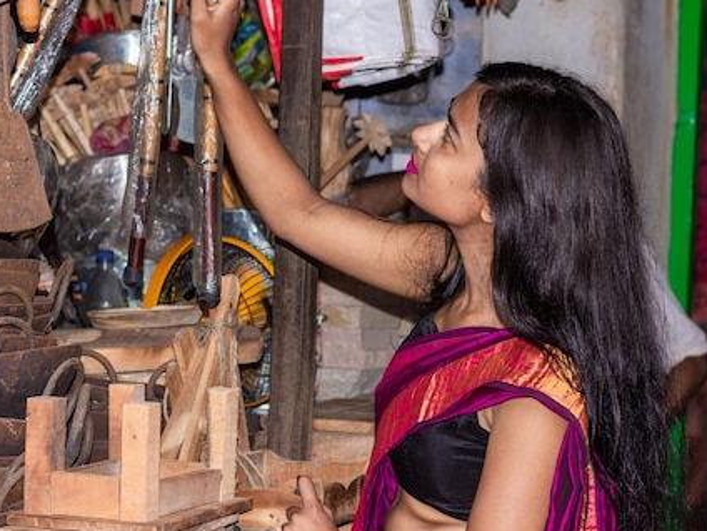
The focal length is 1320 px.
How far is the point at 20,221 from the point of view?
2.32m

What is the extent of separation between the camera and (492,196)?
2118 mm

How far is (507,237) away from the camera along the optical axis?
2.12 metres

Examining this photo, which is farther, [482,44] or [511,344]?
[482,44]

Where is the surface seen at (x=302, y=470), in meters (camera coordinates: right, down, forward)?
(-0.10, 0.42, 2.69)

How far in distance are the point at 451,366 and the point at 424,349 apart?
8cm

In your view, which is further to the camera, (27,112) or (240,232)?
(240,232)

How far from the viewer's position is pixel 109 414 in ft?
7.55

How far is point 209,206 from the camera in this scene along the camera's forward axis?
2705 millimetres

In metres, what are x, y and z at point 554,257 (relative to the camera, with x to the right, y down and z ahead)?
(0.32, -0.01, 2.11)

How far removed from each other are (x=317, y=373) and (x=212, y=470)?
1.20 meters

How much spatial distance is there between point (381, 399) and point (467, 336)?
0.23 m

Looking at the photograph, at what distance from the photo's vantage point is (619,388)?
2.16 m

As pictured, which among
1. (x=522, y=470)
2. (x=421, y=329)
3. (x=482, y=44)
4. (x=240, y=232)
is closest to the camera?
(x=522, y=470)

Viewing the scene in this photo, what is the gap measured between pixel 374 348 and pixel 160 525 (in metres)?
1.54

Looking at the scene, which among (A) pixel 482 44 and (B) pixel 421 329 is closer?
(B) pixel 421 329

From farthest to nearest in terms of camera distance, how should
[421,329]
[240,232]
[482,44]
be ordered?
[482,44], [240,232], [421,329]

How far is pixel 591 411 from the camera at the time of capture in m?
2.09

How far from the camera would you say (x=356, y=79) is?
3.27m

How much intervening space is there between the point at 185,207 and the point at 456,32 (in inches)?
48.6

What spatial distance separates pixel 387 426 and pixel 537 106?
0.61 metres

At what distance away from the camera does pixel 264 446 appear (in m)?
2.82

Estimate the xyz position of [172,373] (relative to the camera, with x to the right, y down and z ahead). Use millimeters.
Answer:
(-344, 205, 2503)
